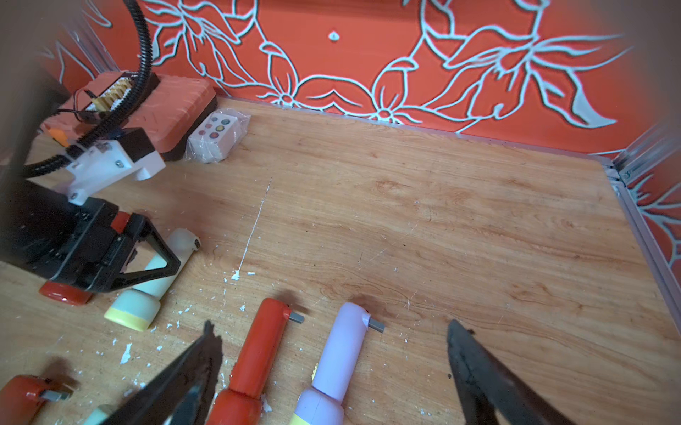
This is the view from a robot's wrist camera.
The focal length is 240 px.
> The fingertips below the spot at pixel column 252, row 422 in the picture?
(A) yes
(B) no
(B) no
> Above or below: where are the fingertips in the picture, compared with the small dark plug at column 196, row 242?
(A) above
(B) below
(B) below
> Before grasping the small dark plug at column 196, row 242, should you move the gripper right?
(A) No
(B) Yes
(A) No
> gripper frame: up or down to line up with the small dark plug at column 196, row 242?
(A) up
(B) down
(B) down
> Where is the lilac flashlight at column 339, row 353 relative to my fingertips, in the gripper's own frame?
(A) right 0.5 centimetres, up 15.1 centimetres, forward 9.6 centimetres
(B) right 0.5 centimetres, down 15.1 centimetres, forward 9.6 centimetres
(B) right 0.5 centimetres, down 15.1 centimetres, forward 9.6 centimetres
